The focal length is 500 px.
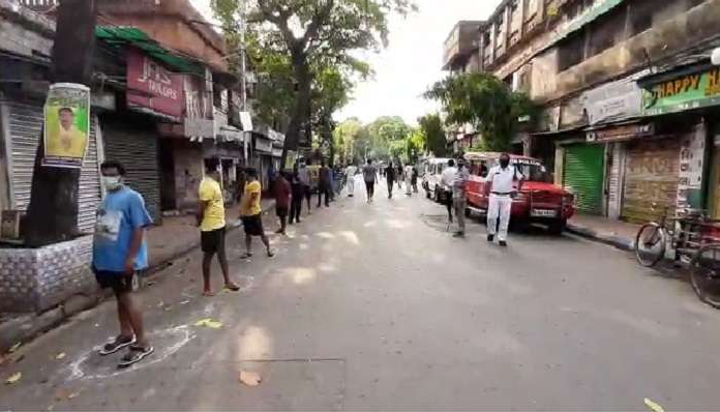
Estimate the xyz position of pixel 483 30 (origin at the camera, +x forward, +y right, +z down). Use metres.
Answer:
(31.58, 7.76, -11.01)

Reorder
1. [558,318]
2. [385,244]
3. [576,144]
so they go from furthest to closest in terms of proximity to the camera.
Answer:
[576,144], [385,244], [558,318]

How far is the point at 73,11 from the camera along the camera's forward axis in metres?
5.96

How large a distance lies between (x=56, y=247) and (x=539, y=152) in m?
20.0

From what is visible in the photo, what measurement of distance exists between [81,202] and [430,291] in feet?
24.6

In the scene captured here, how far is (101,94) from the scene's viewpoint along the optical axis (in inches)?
410

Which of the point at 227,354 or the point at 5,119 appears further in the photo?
the point at 5,119

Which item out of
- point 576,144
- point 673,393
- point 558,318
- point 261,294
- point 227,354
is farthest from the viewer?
point 576,144

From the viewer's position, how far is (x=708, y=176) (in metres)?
11.5

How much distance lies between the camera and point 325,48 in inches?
1024

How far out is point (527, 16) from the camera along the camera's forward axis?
23110 millimetres

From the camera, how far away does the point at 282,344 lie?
4.62 meters

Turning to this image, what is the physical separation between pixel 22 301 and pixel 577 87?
1689 cm

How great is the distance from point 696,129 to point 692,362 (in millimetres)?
9612

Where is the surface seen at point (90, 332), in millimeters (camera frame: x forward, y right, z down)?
(5172, -2772, 1304)

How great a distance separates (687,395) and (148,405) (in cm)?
379

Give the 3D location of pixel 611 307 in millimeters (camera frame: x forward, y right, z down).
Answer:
(5883, 2946, 1192)

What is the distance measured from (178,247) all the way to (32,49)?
4251 millimetres

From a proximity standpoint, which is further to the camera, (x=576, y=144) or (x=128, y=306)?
(x=576, y=144)

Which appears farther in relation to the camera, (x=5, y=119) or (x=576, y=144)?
(x=576, y=144)

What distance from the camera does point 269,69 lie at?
2823 centimetres

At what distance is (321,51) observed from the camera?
26.3 meters

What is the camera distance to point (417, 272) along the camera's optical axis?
7730mm
